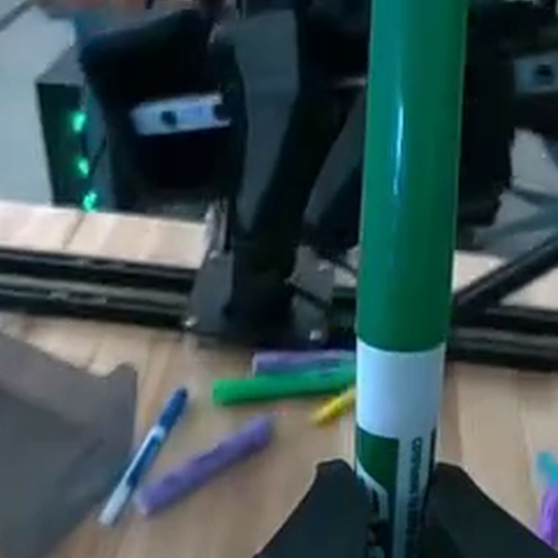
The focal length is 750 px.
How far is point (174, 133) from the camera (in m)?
0.260
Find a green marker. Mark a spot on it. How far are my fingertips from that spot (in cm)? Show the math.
Where the fingertips would meet: at (404, 508), depth ≈ 11.0 cm
Green marker: at (410, 258), depth ≈ 8.9 cm
Ahead = object depth - fingertip depth = 8.9 - 11.0 = -2.1 cm
Right of the fingertips ≈ -0.1 cm
Down from the fingertips ≈ -3.3 cm
Total distance = √(ahead² + right² + down²) = √((-2.1)² + (-0.1)² + (-3.3)²) = 3.9 cm
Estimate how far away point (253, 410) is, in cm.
60.4
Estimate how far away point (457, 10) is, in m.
0.079
